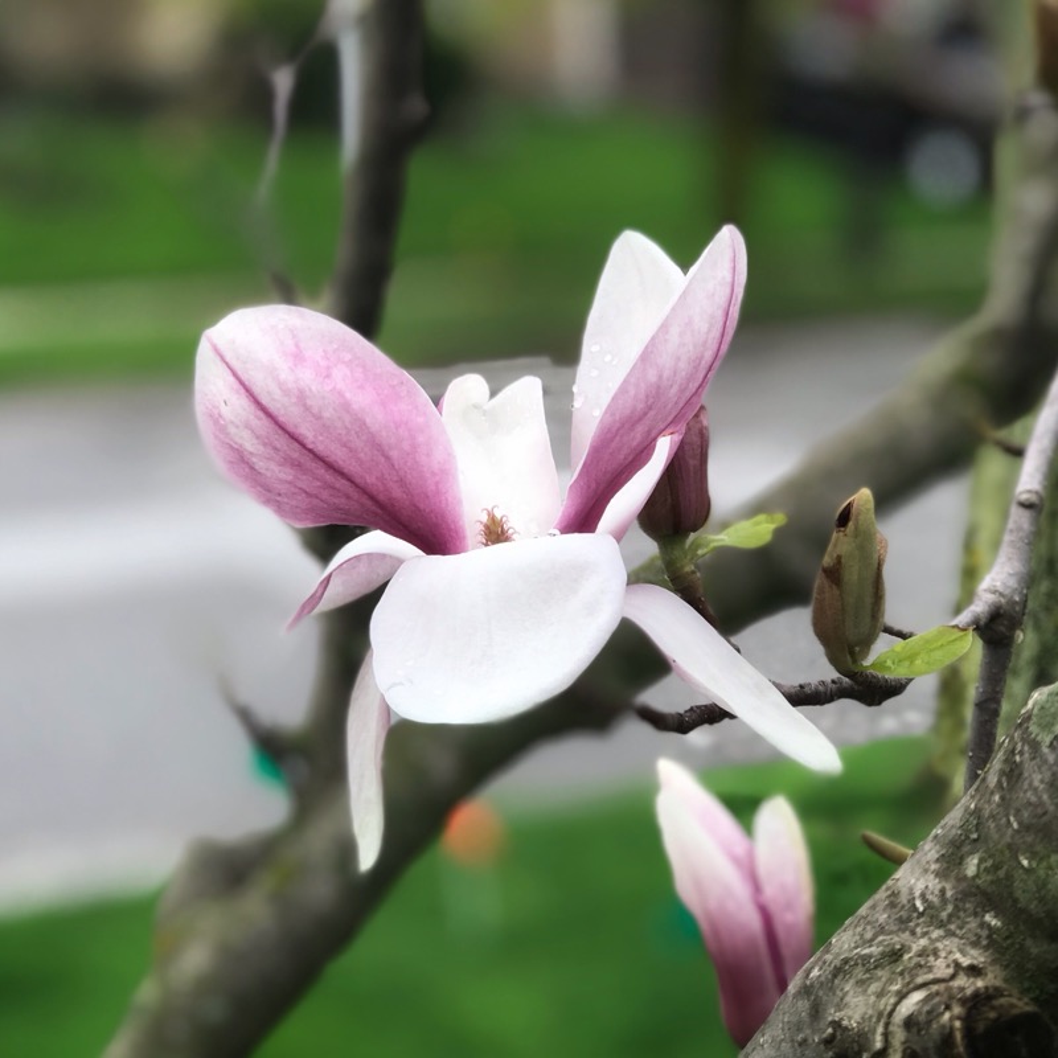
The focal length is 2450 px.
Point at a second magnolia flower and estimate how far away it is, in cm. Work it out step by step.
Pixel: (487, 503)
Edges: (206, 439), (831, 746)
Apparent size = √((831 - 206)² + (746 - 439)²) = 696 px
Actual size ≈ 13.7 cm
Distance = focal length × actual size / apparent size = 2450 × 13.7 / 696 = 48.2 cm
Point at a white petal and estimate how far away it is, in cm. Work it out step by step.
Pixel: (496, 627)
Edges: (377, 675), (623, 574)
Apparent size = √((623 - 377)² + (675 - 574)²) = 266 px
Actual size ≈ 4.9 cm
Distance = focal length × actual size / apparent size = 2450 × 4.9 / 266 = 45.1 cm
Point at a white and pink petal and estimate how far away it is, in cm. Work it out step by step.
Pixel: (660, 382)
Edges: (570, 530), (742, 242)
Apparent size = √((742 - 570)² + (530 - 242)²) = 335 px
Actual size ≈ 6.5 cm
Distance = focal length × actual size / apparent size = 2450 × 6.5 / 335 = 47.5 cm
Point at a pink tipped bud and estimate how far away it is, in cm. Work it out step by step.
Pixel: (739, 893)
Edges: (671, 761), (774, 1004)
Apparent size = √((774 - 671)² + (1004 - 761)²) = 264 px
Actual size ≈ 6.5 cm
Distance = focal length × actual size / apparent size = 2450 × 6.5 / 264 = 60.3 cm
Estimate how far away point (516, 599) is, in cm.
45.5
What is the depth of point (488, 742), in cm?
84.3
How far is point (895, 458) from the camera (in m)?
0.889
